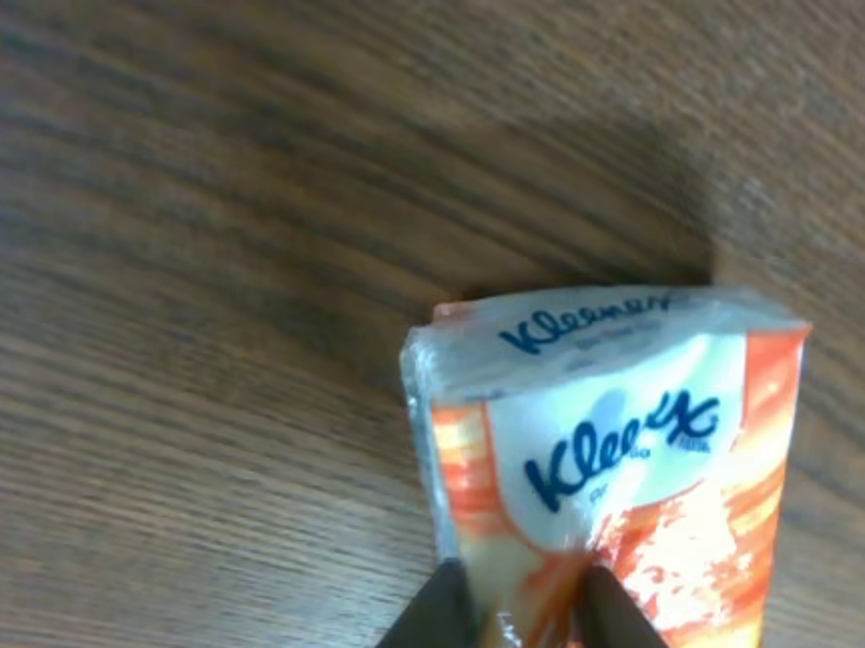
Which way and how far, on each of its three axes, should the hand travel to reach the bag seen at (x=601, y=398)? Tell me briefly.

I'd say 0.010 m to the right, 0.035 m up and 0.003 m back.

